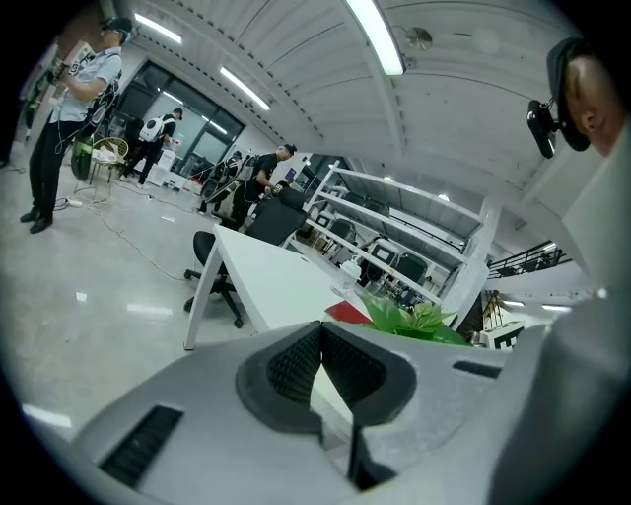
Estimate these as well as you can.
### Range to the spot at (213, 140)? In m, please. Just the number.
2.97

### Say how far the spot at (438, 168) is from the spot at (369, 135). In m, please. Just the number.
1.26

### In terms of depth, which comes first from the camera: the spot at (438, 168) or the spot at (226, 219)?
spot at (226, 219)

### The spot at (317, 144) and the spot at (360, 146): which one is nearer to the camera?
spot at (360, 146)

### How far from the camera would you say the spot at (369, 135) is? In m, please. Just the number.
2.13

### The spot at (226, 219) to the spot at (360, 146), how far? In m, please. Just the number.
2.66

